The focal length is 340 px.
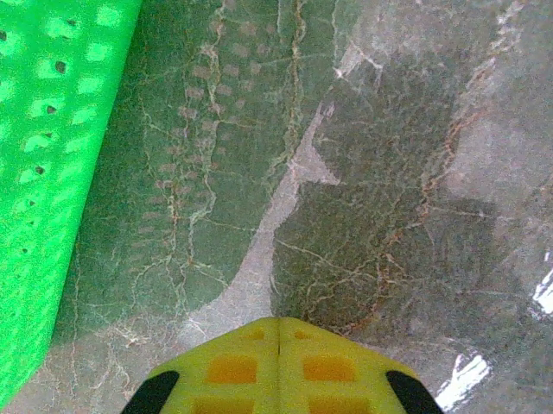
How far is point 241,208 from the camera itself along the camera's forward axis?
94 mm

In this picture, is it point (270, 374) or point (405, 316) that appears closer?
point (270, 374)

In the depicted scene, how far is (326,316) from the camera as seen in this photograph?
0.312 ft

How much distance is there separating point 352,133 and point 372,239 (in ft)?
0.09

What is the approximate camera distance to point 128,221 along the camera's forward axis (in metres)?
0.11

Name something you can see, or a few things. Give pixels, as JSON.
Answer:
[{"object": "green basket", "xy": [52, 129]}]

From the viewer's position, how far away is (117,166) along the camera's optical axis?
4.01 inches

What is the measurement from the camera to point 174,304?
110 millimetres

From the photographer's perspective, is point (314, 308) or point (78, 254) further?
point (78, 254)

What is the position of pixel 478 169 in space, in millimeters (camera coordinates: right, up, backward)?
(44, 8, -74)

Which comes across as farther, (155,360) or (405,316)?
(155,360)

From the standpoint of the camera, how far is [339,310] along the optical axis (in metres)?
0.09

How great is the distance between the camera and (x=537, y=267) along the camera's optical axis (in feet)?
0.25

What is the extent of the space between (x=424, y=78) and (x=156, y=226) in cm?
8.3

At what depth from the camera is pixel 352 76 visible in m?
0.08

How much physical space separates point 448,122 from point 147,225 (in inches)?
3.45

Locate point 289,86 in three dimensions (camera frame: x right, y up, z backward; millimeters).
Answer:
(2, 28, -81)

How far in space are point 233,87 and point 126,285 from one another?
7.6 centimetres
